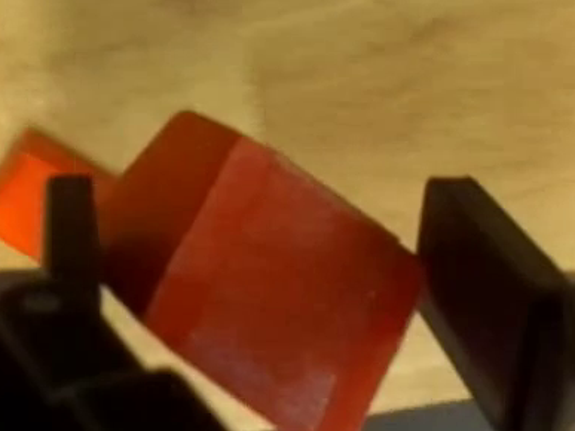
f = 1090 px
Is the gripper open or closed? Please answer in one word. Open
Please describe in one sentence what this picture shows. A close view from a gripper shows a red block between two dark fingers, with a smaller orange-red object nearby, above a light wooden surface.
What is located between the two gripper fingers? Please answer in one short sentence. A red block is located between the two gripper fingers.
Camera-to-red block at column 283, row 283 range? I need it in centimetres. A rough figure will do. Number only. 15
